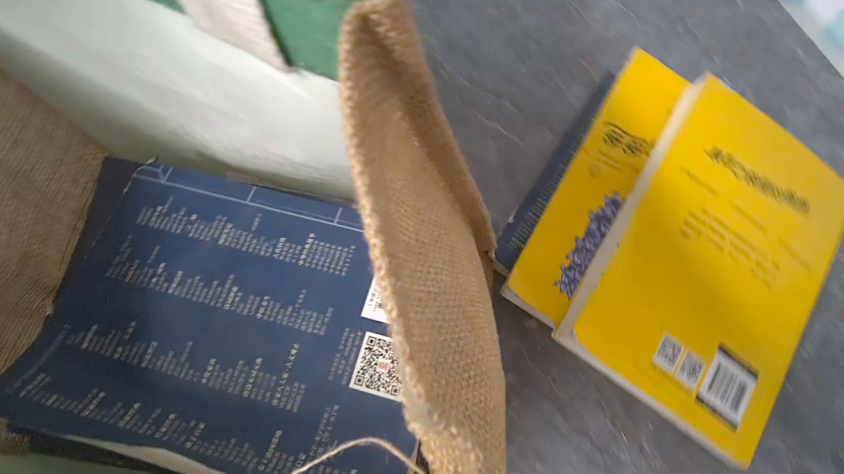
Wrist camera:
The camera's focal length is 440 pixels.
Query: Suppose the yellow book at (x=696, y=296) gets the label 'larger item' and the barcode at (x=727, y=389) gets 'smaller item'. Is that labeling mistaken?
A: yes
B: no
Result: B
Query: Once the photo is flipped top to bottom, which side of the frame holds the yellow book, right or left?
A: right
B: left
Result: A
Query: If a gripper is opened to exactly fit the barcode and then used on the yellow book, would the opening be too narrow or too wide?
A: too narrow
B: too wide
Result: A
